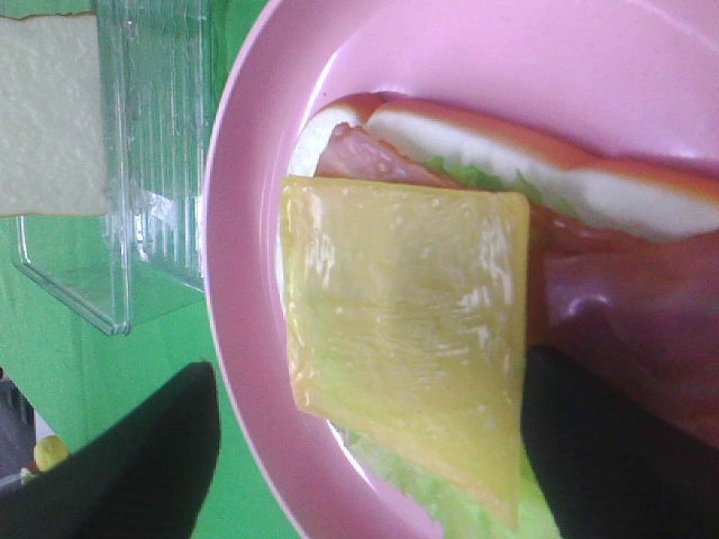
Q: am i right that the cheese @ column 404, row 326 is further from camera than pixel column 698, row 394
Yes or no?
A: yes
